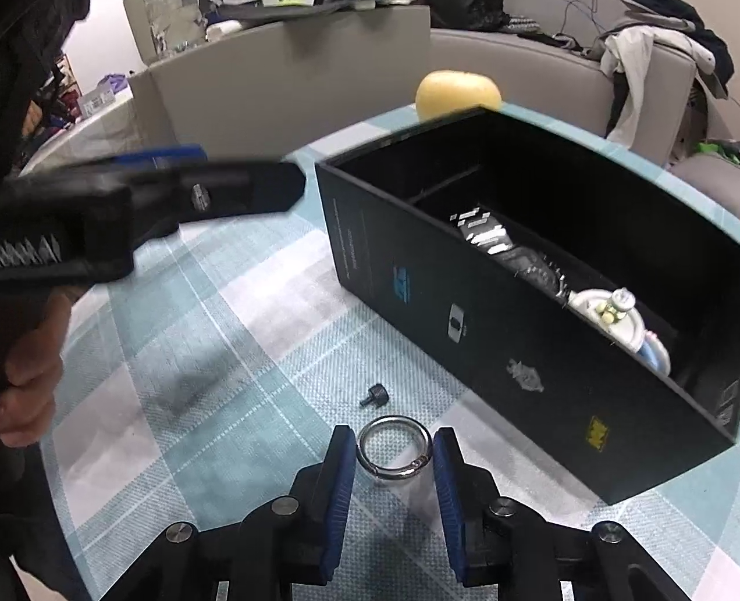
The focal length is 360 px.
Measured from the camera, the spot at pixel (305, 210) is 0.25 m away.
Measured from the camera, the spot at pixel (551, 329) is 0.09 m away.
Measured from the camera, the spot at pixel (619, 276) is 0.17 m away.
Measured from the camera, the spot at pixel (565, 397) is 0.10 m away.
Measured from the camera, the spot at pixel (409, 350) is 0.16 m away.
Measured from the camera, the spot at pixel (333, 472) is 0.09 m away.
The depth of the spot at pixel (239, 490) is 0.12 m.
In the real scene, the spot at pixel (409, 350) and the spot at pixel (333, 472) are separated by 0.08 m, point to point.
